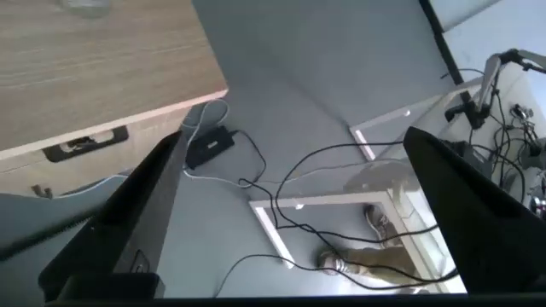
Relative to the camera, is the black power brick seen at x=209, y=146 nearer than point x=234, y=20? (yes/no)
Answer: Yes.
